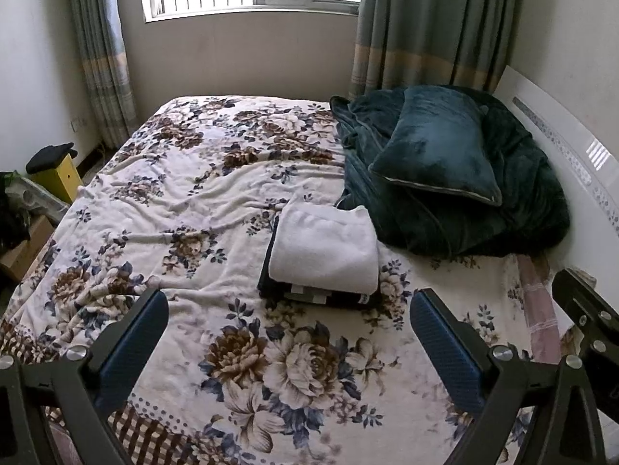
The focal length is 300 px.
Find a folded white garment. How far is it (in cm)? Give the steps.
Location: (326, 247)
Edges: (275, 238), (378, 252)
Apparent size = sqrt((378 - 275)^2 + (252 - 238)^2) = 104 px
Real size ≈ 24.2 cm
Depth = focal length * real size / apparent size = 300 * 24.2 / 104 = 69.8 cm
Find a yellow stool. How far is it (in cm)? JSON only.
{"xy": [57, 173], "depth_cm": 132.8}
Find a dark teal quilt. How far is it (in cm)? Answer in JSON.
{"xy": [478, 204], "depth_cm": 71.9}
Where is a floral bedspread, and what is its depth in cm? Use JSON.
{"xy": [189, 214], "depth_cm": 89.7}
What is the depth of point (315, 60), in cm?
157.2
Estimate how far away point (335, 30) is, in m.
1.43
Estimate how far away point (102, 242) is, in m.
0.80
